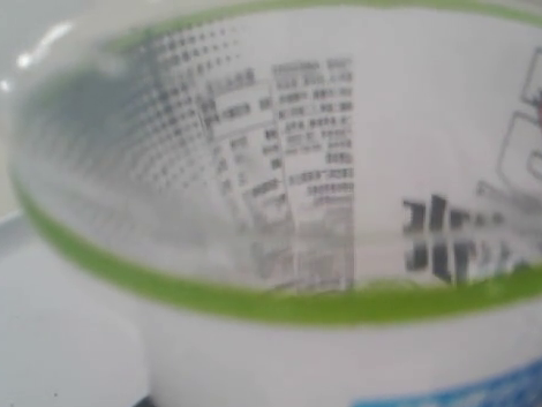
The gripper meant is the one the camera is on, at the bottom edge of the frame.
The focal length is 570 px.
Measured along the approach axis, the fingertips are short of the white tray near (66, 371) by 0.070 m.
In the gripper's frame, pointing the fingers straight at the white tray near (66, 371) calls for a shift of 0.102 m left and 0.037 m down.
